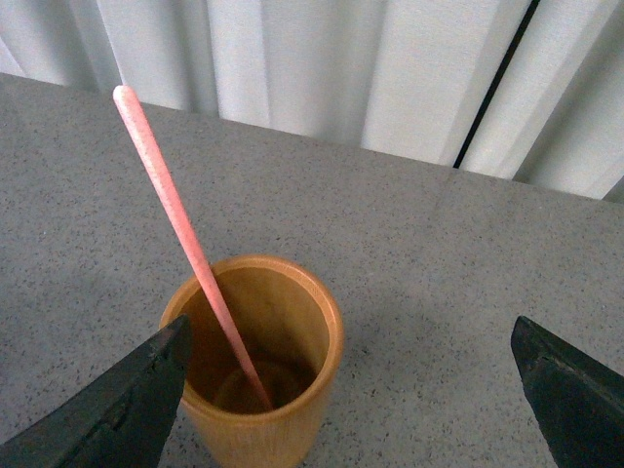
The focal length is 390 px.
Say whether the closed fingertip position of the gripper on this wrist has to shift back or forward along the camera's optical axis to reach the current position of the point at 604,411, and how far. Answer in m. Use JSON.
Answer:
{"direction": "back", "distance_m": 0.029}

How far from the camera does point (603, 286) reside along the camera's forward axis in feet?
1.232

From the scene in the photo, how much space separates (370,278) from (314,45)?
26.0cm

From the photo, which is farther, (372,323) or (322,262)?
(322,262)

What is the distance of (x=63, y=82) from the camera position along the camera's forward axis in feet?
1.766

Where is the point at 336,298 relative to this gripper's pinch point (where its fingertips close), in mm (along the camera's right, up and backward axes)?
(13, -29, -238)

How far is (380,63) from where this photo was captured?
1.353 ft

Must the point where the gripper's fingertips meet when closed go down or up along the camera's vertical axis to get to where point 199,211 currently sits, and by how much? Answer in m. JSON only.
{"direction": "up", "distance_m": 0.051}

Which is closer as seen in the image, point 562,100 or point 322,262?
point 322,262

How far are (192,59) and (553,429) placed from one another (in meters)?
0.533

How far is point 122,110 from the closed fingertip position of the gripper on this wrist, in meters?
0.118

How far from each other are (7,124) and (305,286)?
48.1 cm

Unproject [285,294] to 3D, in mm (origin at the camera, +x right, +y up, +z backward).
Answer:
(-15, -30, -208)

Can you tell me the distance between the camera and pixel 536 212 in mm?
441

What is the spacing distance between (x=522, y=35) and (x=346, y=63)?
183mm

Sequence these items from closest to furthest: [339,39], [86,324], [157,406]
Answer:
[157,406] < [86,324] < [339,39]

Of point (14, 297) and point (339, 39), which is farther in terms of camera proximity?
point (339, 39)

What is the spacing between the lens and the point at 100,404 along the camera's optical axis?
0.067m

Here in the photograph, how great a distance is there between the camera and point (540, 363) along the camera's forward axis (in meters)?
0.088

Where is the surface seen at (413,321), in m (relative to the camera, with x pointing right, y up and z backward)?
(0.086, -0.070, -0.330)

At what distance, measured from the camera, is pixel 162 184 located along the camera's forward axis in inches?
6.39

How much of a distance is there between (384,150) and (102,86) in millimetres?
438

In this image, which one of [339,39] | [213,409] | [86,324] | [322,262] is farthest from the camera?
[339,39]

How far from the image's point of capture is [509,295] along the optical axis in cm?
35.8

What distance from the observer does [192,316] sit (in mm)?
186

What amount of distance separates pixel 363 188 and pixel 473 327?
18.9 centimetres

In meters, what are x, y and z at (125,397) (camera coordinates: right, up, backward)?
(-0.034, -0.029, -0.070)
